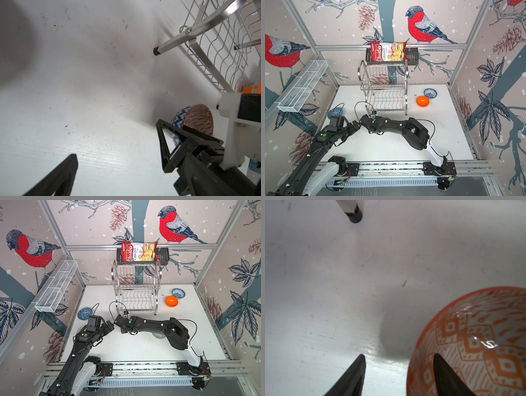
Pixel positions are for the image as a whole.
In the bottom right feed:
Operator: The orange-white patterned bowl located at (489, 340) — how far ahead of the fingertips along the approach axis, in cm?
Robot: 1.3 cm
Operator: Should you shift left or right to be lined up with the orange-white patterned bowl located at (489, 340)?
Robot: right
